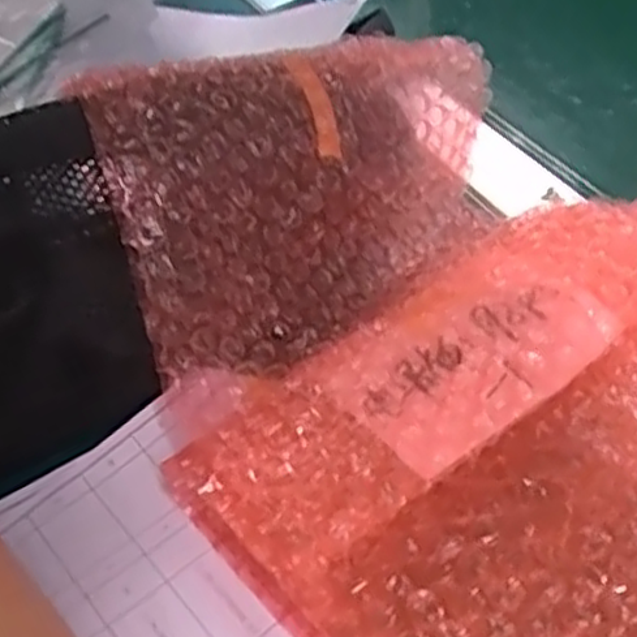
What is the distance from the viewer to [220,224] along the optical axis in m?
0.311

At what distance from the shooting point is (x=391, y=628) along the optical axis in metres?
0.233

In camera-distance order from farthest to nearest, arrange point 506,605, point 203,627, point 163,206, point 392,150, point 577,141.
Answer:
point 577,141, point 392,150, point 163,206, point 203,627, point 506,605

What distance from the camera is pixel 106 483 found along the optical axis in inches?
11.96

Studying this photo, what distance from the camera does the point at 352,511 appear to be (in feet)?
0.792

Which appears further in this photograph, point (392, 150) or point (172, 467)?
point (392, 150)

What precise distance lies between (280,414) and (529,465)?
8.0 centimetres

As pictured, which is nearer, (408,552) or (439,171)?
(408,552)

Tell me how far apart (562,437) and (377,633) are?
0.089m

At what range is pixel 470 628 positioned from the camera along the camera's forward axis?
23.1 centimetres

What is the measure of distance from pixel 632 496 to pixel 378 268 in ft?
0.472

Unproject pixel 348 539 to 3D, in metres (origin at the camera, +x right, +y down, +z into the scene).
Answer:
(0.008, 0.062, 0.239)

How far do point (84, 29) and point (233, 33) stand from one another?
107mm

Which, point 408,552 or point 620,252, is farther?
point 620,252

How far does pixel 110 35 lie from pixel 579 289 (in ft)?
1.505

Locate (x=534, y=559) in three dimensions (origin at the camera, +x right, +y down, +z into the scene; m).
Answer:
(0.062, 0.069, 0.244)

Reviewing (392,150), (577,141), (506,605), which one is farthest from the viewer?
(577,141)

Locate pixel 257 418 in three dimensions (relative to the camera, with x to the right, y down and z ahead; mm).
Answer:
(-20, 33, 276)

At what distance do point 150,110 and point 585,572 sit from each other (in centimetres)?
20.9

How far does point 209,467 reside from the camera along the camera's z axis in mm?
267

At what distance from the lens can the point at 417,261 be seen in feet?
1.216

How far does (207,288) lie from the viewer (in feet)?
0.993

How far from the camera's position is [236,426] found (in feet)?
0.900
